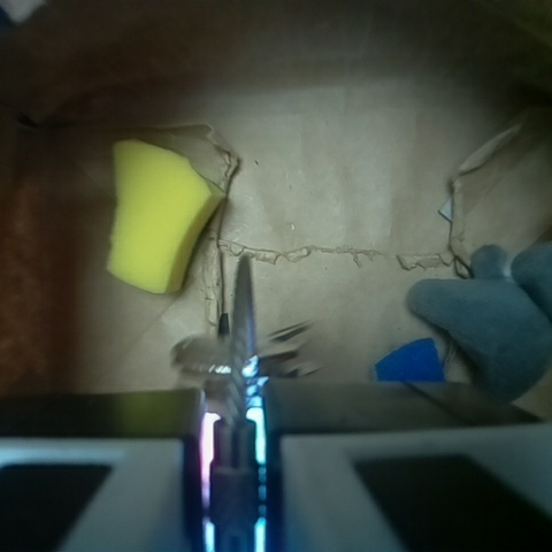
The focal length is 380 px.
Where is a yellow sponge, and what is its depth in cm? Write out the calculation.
Location: (167, 201)
Endpoints: (119, 277), (177, 154)
Size in pixels = √((177 - 119)² + (277 - 154)²) = 136 px
Actual size ≈ 5.2 cm
Distance = focal length × actual size / size in pixels = 380 × 5.2 / 136 = 14.5 cm
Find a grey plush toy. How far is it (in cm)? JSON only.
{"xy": [505, 319], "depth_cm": 12.9}
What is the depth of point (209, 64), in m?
0.161
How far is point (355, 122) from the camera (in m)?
0.162
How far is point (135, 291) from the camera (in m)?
0.179
